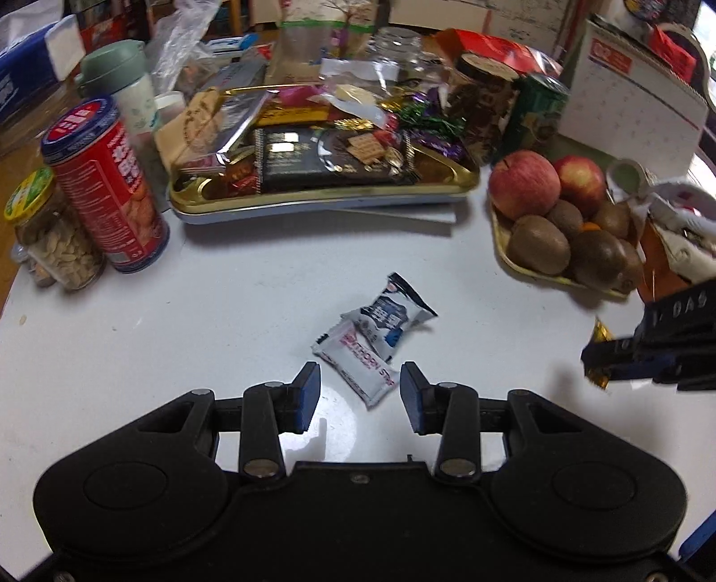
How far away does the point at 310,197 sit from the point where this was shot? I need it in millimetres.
Looks like 267 mm.

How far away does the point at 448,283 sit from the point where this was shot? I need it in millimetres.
Looks like 293 mm.

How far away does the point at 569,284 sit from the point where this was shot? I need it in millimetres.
Looks like 291 mm.

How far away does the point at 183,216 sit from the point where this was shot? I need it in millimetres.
Looks like 261 mm.

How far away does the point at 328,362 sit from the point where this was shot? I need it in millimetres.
Looks like 245 mm.

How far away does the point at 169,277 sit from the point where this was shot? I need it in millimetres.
Looks like 273 mm.

